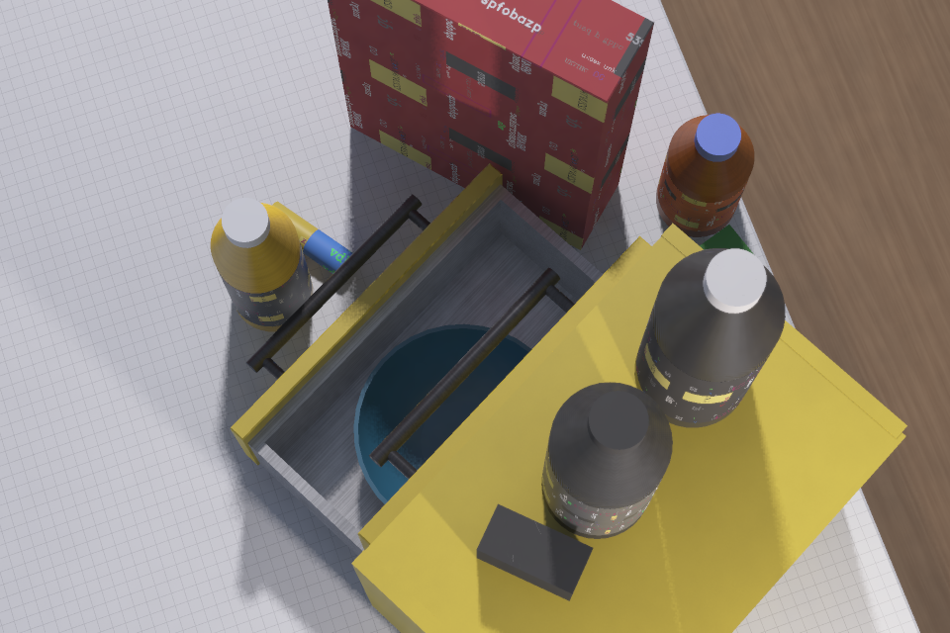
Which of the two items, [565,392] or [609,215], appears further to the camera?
[609,215]

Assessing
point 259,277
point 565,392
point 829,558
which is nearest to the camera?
point 565,392

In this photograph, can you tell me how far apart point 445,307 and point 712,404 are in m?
0.34

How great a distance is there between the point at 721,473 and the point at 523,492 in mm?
118

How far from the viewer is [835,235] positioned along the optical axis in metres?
2.07

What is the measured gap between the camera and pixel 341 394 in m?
1.36

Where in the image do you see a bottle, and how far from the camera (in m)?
(260, 263), 1.257 m

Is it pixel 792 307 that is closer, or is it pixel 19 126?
pixel 19 126

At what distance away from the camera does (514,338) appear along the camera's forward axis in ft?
4.34

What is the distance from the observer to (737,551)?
1123 millimetres

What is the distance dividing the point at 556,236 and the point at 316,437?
223 mm

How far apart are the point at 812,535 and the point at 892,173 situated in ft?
3.39

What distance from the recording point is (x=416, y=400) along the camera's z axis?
4.446ft

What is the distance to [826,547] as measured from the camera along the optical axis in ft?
4.43

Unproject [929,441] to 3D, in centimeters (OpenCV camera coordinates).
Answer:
(47.7, 13.1, 200.9)

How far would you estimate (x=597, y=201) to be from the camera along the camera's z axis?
1339 mm

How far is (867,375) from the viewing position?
2028 millimetres

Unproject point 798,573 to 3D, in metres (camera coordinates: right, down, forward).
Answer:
(0.227, 0.181, 1.345)
